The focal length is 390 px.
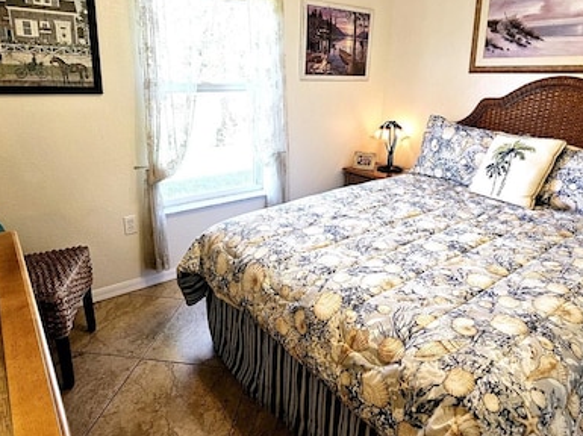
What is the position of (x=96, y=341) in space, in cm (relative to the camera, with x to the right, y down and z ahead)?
(-103, 64, 218)

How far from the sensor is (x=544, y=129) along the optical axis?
244 centimetres

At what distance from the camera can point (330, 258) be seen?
152 cm

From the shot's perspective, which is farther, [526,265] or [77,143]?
[77,143]

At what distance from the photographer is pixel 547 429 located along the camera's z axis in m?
0.94

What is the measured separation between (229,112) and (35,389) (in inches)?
84.0

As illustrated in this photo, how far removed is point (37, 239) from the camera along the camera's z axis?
2.21m

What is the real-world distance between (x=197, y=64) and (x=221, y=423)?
1899 millimetres

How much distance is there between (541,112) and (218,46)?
212 centimetres

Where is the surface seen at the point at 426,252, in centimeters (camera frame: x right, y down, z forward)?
(54, 13, 158)

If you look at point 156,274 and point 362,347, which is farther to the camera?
point 156,274

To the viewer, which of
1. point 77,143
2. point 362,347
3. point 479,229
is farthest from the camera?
point 77,143

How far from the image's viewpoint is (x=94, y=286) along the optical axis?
8.21 feet

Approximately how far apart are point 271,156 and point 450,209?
1.33 meters

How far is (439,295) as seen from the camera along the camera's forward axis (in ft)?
4.17

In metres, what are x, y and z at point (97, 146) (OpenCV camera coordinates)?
(-1.11, -0.42, 2.23)

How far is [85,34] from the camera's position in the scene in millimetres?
1998

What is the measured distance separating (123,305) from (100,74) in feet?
4.50

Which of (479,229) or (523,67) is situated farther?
(523,67)

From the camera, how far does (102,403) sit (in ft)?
5.93

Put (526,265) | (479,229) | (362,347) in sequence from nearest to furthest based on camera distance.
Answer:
(362,347) → (526,265) → (479,229)

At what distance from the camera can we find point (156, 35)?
2138mm

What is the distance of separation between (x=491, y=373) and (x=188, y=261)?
4.40 feet
